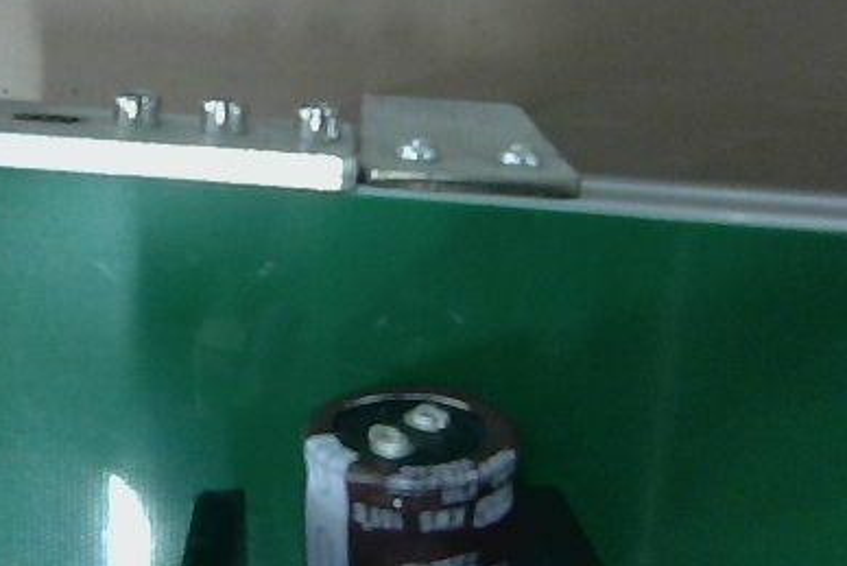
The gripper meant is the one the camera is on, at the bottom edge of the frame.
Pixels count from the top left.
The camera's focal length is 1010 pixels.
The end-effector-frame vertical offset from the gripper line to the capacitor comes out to two centimetres up.
